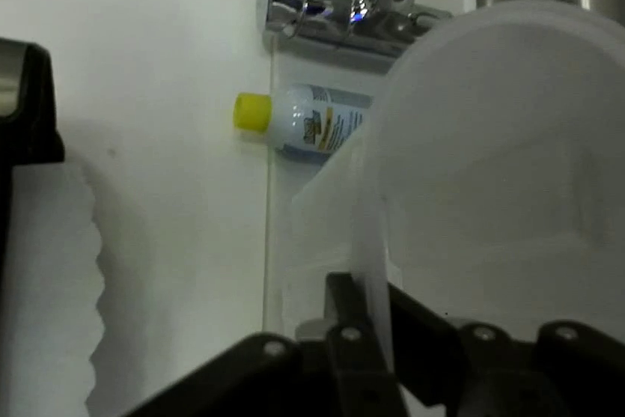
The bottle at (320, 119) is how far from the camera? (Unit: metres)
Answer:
That's 0.482 m.
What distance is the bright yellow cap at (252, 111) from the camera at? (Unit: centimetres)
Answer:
I'd estimate 48.3 cm.
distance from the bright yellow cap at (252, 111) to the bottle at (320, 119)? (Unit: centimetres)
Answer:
Roughly 6.0 cm.
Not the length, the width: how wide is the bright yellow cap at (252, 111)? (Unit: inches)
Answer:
1.3 in wide.
